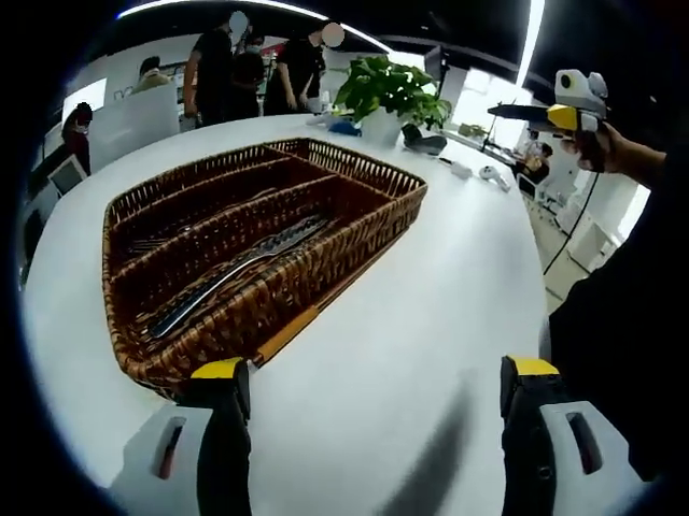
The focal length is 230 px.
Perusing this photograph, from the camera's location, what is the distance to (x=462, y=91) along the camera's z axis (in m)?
3.62

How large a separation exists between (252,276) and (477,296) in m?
0.22

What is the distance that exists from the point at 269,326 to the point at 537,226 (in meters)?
3.76

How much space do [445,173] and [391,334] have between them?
533 millimetres

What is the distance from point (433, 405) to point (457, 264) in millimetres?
169

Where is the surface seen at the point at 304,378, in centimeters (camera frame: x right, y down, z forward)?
(-4.0, 7.2, 12.8)

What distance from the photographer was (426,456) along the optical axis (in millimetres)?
101

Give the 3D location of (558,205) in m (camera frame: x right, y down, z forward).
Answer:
(3.745, -1.163, 3.182)

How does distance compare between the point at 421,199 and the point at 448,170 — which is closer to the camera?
the point at 421,199

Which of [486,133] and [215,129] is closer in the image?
[215,129]

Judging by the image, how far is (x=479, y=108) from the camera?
11.873ft

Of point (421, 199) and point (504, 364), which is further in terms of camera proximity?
point (421, 199)

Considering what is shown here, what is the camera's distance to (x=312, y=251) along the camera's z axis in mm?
136

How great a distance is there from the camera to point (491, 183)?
0.66m

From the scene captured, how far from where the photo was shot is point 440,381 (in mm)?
144

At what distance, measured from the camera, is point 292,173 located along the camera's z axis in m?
0.28

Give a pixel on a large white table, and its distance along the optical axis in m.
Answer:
[431, 312], 0.193 m

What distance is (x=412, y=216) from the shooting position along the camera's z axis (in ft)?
0.93
